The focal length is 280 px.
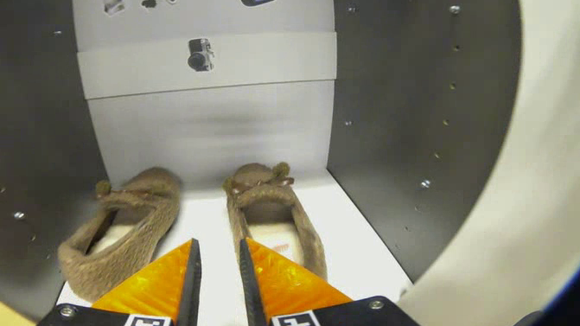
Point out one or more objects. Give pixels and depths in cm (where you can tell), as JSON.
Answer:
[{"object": "white back wall", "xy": [207, 132], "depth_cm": 36.8}, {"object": "white floor", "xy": [365, 254], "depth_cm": 30.8}, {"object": "white panel", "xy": [562, 149]}]

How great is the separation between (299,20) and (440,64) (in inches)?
8.00

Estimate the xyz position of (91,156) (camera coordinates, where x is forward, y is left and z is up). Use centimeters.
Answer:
(31.6, 26.5, 0.2)

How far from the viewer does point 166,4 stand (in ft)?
0.87

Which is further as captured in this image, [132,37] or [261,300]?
[132,37]

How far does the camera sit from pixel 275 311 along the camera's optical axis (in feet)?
0.30

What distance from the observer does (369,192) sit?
350 mm

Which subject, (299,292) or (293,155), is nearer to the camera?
(299,292)

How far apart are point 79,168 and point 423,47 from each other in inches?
16.14

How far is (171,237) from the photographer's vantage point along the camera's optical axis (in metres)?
0.31

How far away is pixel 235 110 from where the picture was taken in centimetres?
36.2

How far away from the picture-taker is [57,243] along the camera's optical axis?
224mm

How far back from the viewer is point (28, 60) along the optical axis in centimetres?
17.0

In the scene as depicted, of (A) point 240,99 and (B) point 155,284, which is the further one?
(A) point 240,99

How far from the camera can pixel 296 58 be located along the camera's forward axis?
34.6cm

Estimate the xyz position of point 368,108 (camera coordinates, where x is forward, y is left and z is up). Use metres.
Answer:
(0.322, -0.095, 0.069)

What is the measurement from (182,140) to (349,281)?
293mm

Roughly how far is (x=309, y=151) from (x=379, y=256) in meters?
0.21
